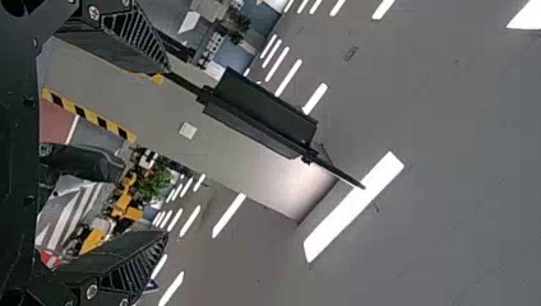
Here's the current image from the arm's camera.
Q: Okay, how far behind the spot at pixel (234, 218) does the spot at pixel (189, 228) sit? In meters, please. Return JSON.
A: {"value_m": 2.54}
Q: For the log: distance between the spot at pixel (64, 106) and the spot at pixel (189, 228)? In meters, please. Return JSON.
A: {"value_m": 5.87}
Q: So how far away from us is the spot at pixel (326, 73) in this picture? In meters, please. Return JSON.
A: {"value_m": 4.54}
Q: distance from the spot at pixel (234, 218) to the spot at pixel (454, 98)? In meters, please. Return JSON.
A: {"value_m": 3.92}
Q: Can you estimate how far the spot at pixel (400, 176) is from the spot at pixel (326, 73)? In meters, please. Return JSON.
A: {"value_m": 2.82}
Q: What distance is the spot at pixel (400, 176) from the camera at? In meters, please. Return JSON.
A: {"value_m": 2.15}
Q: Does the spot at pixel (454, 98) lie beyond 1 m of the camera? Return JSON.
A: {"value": true}
